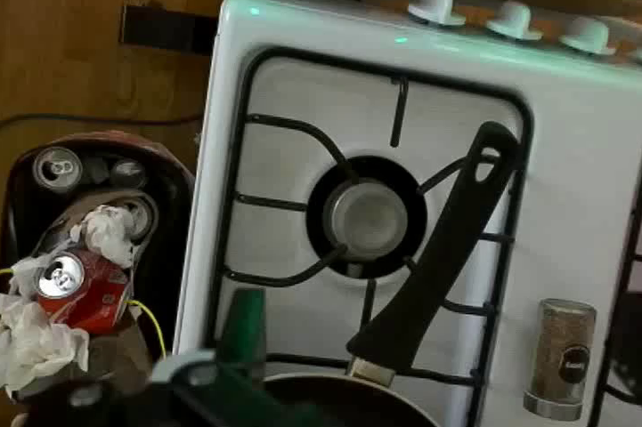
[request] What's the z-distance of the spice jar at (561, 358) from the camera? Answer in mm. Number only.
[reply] 527
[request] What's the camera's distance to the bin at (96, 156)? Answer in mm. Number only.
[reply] 891
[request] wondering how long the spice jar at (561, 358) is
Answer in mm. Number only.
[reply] 97
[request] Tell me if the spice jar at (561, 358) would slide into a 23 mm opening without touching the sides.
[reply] No
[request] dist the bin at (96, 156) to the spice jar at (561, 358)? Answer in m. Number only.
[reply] 0.651
